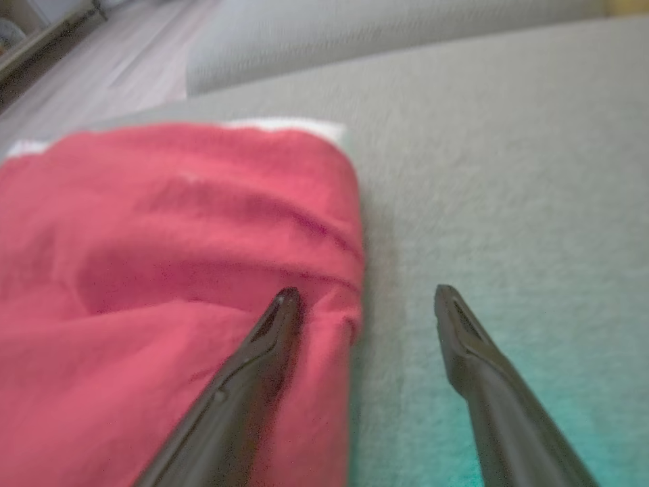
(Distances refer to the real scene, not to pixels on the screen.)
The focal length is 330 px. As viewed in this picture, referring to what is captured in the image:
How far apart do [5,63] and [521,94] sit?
281.5 centimetres

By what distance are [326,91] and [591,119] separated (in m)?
0.184

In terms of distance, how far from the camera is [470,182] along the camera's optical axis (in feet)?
0.528

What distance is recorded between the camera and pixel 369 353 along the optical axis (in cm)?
12.1

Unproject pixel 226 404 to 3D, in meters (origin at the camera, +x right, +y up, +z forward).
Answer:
(-0.021, -0.034, 0.070)

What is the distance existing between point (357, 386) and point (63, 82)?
111.29 inches

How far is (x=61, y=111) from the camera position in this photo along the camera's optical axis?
6.089 feet

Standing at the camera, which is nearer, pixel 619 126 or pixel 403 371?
pixel 403 371

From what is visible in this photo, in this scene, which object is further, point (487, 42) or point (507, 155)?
point (487, 42)

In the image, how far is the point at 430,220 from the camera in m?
0.152

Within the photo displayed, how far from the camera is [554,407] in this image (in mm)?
92

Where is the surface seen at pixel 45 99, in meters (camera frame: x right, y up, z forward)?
(-1.603, 0.830, 2.101)

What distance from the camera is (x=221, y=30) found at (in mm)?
558

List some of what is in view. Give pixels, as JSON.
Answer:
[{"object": "folded garment", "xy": [152, 270]}]

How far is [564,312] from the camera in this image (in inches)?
4.27

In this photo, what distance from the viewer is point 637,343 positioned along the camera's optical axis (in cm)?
9.5

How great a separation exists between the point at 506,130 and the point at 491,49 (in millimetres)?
119

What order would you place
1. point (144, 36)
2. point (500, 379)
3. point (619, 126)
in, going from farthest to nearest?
point (144, 36) → point (619, 126) → point (500, 379)
